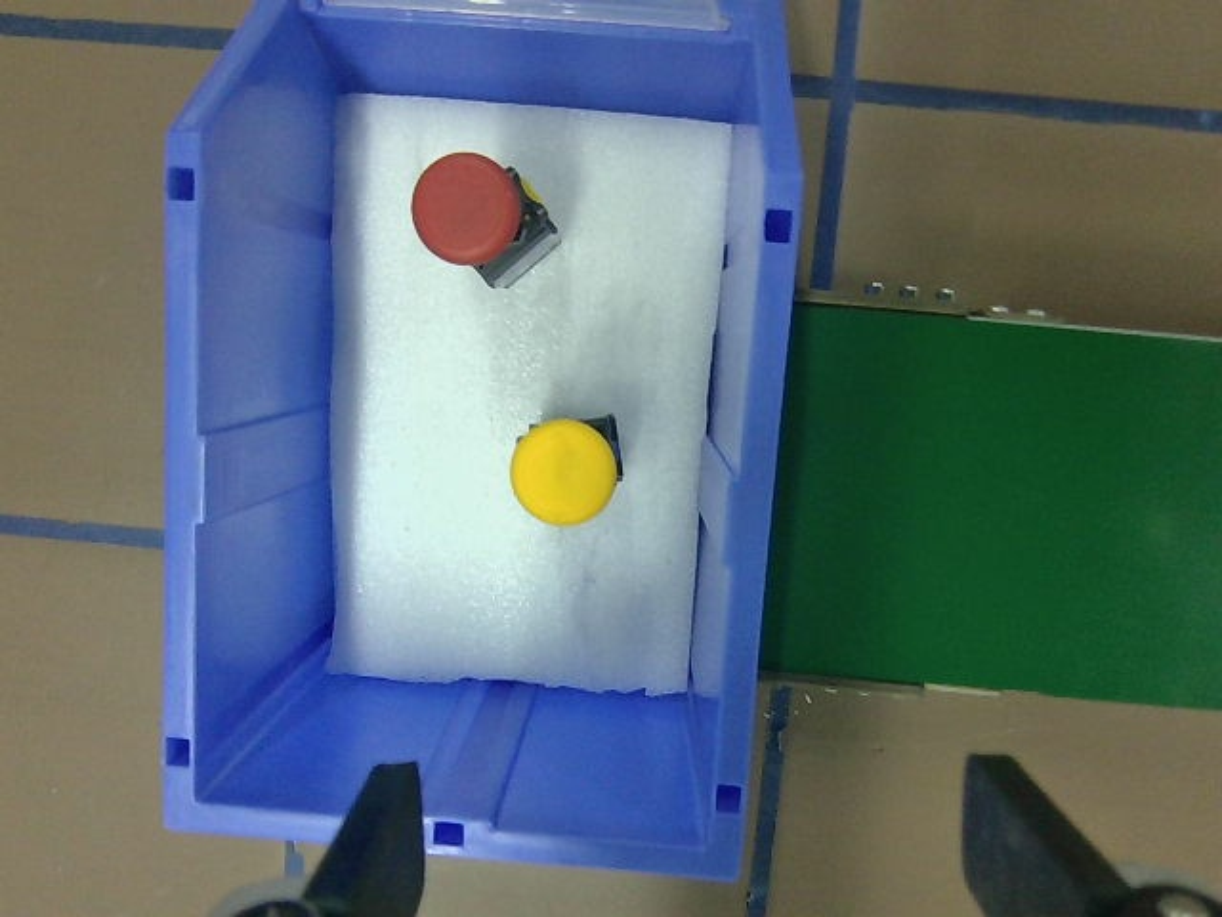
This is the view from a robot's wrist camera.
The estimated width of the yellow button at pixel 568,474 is 3.9 cm.
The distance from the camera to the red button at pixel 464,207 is 30.7 cm.
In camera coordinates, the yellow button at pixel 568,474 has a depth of 31.8 cm.
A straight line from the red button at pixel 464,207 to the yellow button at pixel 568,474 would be 10.0 cm long.
